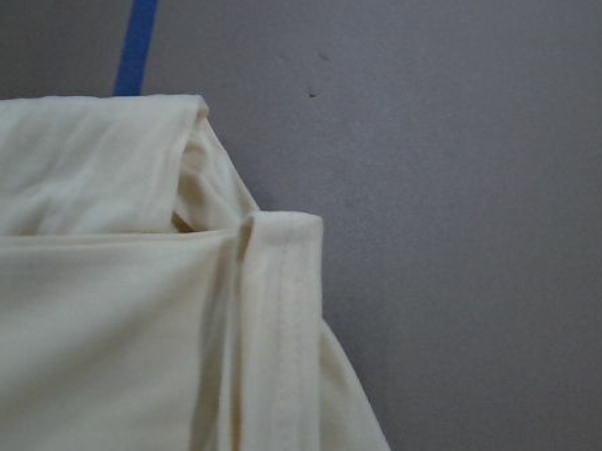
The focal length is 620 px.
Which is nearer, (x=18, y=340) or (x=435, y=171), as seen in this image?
(x=18, y=340)

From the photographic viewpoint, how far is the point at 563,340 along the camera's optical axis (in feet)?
0.787

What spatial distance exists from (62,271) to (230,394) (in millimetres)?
63

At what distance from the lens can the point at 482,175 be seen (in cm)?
26.0

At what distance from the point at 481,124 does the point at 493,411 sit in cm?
12.1

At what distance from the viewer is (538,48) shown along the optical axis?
29.5 cm

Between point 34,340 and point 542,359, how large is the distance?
17.8cm

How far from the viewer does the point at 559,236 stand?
10.13 inches

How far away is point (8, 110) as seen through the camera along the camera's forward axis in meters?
0.201

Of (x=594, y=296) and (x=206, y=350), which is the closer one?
(x=206, y=350)

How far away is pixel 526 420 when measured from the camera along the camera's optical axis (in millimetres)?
225

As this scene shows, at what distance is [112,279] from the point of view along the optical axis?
191mm

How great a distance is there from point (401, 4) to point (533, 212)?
0.113m

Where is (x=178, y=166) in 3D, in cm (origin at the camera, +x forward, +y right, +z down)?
(20.8, -4.2, -2.0)

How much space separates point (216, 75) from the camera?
0.817 ft

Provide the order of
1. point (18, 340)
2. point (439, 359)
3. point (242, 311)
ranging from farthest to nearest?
1. point (439, 359)
2. point (242, 311)
3. point (18, 340)

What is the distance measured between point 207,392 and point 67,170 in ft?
0.276

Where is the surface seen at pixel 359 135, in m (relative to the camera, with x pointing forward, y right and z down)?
(0.254, 0.024, -0.037)

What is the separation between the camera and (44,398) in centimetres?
17.8

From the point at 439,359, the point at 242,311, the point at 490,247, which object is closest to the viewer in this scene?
the point at 242,311

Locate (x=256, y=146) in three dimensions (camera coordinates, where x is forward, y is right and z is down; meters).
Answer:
(0.241, -0.017, -0.031)

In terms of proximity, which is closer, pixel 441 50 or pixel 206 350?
pixel 206 350

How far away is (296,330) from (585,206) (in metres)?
0.146
